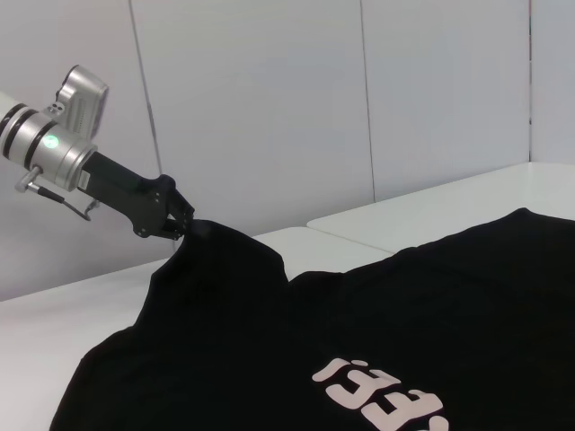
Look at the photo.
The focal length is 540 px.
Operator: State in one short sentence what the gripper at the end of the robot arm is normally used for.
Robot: It is used for grasping and moving objects.
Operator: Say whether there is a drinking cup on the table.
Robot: No, there isn't.
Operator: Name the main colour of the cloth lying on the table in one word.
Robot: Black
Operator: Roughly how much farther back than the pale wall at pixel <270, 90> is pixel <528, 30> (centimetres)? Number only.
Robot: 21.6
